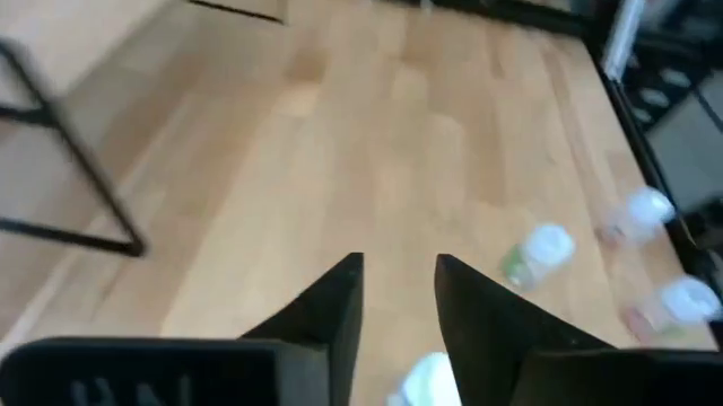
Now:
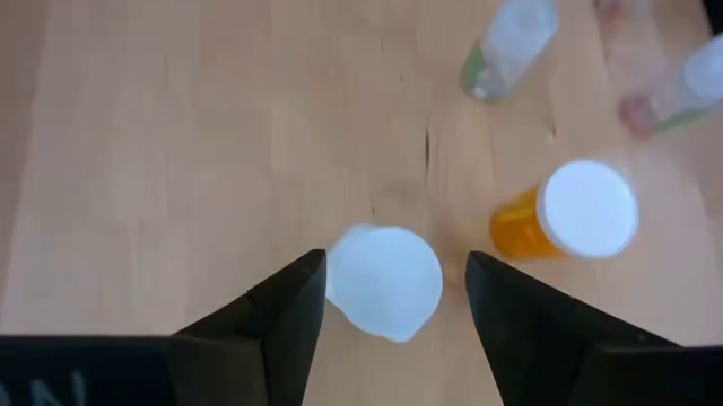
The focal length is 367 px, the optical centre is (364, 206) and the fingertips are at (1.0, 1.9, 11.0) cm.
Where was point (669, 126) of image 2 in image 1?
[661, 336]
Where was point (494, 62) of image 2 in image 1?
[527, 261]
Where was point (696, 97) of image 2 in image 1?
[674, 316]
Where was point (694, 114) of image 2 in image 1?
[678, 333]
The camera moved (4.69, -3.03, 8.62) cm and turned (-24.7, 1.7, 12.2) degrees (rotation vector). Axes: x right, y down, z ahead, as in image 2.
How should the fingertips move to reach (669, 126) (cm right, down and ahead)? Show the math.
Match in image 1: (661, 336)
Lens distortion: small
Corrected for the turn = (661, 336) rotated by (24.7, -1.7, -12.2) degrees = (641, 112)
Parallax in x = 641 - 669 = -28 px
Pixels from centre = 641 - 364 = 277 px
Depth = (focal length * move right - pixels from centre * move ahead) / parallax = (367 * 4.69 - 277 * 8.62) / (-28) = (1721.23 - 2387.74) / (-28) = -666.51 / (-28) = 23.8 cm
Right of the camera: about 20.0 cm
Down from the camera: about -5.3 cm
From the fingertips = (right, down, depth) - fingertips = (20.0, -5.3, 23.8) - (1.0, 1.9, 11.0) = (19.0, -7.2, 12.8) cm
Between the fingers? no
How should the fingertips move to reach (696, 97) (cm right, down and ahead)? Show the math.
Match in image 1: (674, 316)
Lens distortion: small
Corrected for the turn = (674, 316) rotated by (24.7, -1.7, -12.2) degrees = (656, 89)
Parallax in x = 656 - 696 = -40 px
Pixels from centre = 656 - 364 = 292 px
Depth = (focal length * move right - pixels from centre * move ahead) / parallax = (367 * 4.69 - 292 * 8.62) / (-40) = (1721.23 - 2517.04) / (-40) = -795.81 / (-40) = 19.9 cm
Right of the camera: about 18.2 cm
Down from the camera: about -6.0 cm
From the fingertips = (right, down, depth) - fingertips = (18.2, -6.0, 19.9) - (1.0, 1.9, 11.0) = (17.2, -7.9, 8.9) cm
Between the fingers? no
